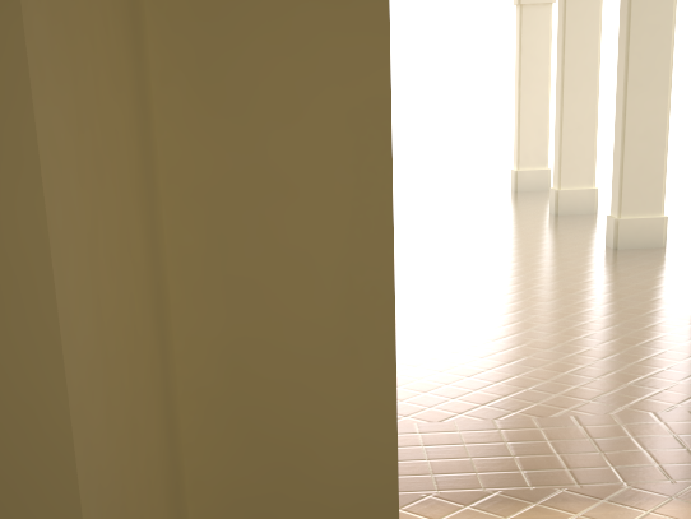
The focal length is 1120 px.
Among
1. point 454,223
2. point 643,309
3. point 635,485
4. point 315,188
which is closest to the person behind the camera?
point 315,188

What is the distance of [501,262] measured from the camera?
15450 millimetres

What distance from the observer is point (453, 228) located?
18756mm

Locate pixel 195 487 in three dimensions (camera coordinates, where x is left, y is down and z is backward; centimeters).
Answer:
(32, 48, -231)

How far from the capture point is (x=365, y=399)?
7.54ft

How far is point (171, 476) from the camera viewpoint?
2.08 m

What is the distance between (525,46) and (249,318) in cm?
2170

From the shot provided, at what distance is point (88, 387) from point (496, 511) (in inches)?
222

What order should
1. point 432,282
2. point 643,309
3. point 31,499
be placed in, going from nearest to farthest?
1. point 31,499
2. point 643,309
3. point 432,282

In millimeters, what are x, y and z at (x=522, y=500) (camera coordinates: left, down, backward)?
(-1105, 1492, -6862)

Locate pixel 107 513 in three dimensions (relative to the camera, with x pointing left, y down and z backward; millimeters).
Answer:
(314, 331, -1431)

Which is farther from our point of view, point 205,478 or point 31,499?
point 205,478

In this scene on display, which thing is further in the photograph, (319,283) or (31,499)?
(319,283)

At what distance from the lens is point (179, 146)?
2.20m

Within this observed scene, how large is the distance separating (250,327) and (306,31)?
1.87 feet

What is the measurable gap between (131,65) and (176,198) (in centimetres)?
35

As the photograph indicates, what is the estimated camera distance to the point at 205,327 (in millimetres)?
2261

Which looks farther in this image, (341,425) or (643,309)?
(643,309)

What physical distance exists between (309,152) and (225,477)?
0.69 meters

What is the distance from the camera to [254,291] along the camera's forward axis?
2.25 metres

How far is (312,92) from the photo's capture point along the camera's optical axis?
7.21ft

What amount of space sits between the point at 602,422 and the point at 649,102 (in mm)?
8399

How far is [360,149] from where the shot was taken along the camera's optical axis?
87.4 inches
